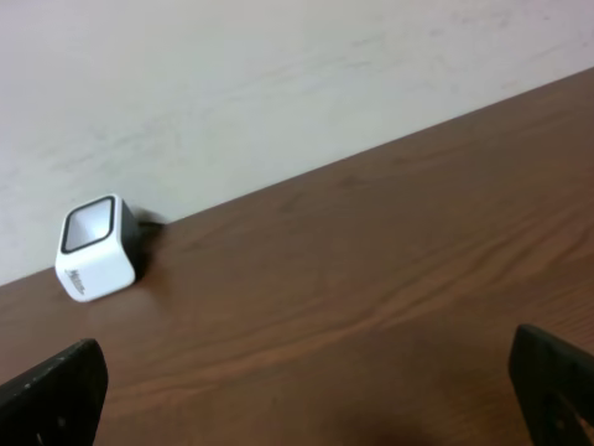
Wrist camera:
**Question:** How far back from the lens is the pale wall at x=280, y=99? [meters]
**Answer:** I'd say 0.557m.

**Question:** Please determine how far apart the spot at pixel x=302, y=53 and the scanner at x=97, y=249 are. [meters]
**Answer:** Somewhere around 0.359m.

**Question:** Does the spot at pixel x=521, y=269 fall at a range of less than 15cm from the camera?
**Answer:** no

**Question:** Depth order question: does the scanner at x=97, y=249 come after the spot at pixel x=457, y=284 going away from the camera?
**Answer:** yes

